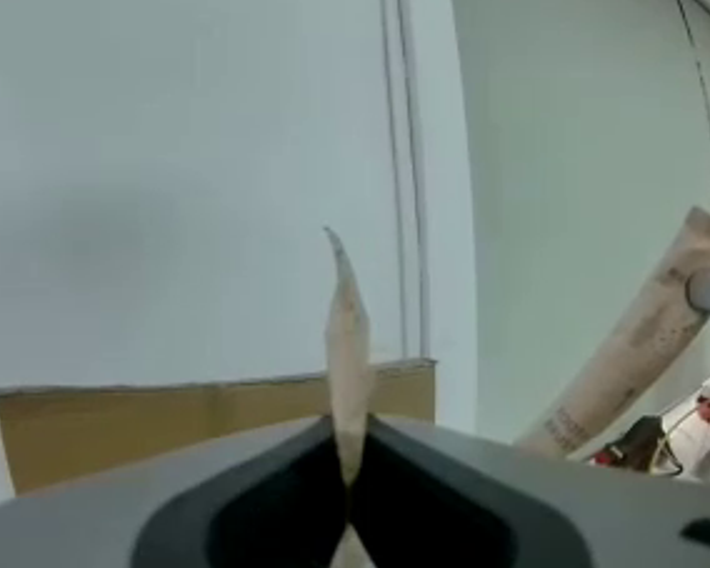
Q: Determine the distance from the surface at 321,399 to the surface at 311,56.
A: 49.9cm
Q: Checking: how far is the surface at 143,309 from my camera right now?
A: 44.9cm
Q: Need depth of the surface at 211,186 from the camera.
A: 46.7cm
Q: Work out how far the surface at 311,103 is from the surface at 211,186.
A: 19.0cm
